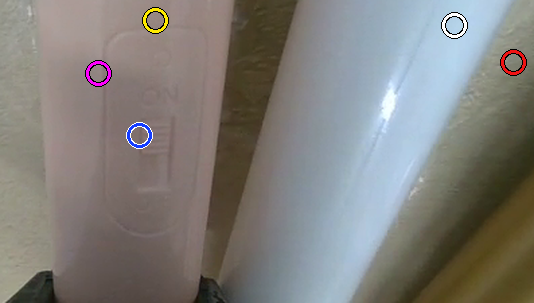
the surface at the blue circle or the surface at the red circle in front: surface at the blue circle
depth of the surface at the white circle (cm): 10
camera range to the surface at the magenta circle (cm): 9
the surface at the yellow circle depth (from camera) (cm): 9
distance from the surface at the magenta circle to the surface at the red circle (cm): 9
